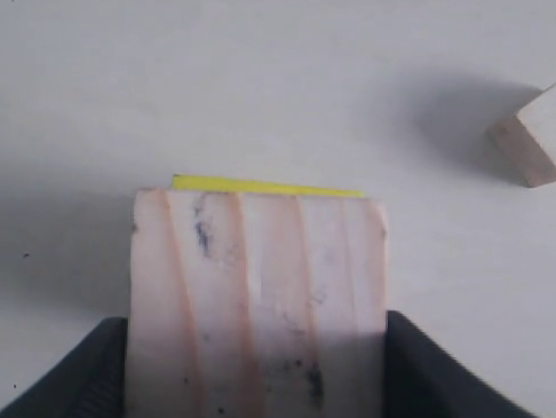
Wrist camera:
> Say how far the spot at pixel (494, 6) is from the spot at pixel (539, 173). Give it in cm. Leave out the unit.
10.0
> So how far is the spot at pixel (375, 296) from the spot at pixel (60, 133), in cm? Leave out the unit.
26.3
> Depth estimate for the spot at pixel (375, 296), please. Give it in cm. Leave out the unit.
10.6
